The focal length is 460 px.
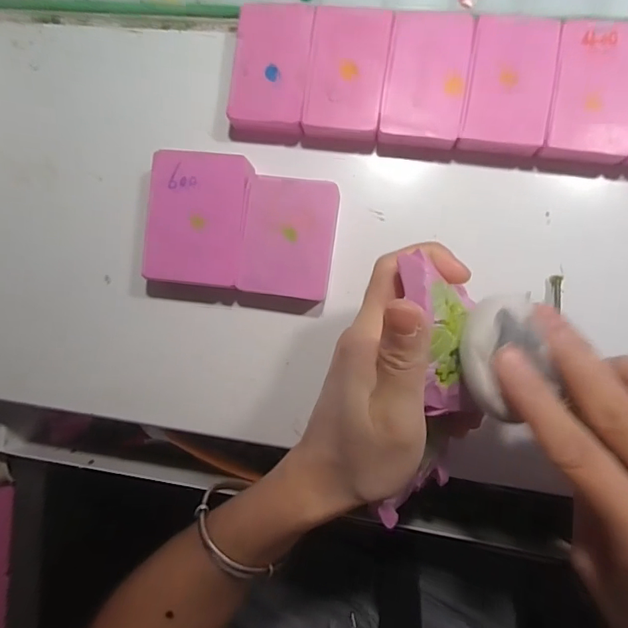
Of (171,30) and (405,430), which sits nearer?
(405,430)

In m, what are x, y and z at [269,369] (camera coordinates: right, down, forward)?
(-0.027, 0.034, 0.281)

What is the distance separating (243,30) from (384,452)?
24.8 cm

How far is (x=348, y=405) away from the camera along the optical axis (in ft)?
0.634

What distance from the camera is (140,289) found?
29.3cm

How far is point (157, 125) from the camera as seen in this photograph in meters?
0.295

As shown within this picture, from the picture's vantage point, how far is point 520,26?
248mm

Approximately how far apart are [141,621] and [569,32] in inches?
15.45

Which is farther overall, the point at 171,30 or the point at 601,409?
the point at 171,30

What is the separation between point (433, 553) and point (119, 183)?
1.213 ft

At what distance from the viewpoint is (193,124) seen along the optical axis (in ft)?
0.952

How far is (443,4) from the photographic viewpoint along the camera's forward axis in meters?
0.266

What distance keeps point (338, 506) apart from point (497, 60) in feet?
0.805

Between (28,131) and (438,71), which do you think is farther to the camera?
(28,131)

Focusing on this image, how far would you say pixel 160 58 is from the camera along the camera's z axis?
29.7 cm

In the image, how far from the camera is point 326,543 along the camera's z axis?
1.242ft

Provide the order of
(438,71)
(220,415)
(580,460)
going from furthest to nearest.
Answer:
1. (220,415)
2. (438,71)
3. (580,460)

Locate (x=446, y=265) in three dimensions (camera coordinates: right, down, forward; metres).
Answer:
(0.060, -0.022, 0.207)

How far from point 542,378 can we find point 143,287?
0.233 m

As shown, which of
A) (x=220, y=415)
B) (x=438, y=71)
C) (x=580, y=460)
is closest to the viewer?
(x=580, y=460)

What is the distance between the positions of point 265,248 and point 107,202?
0.117m

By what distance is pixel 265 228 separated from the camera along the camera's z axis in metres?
0.266

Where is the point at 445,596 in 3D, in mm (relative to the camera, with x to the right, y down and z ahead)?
(104, 223, 362)
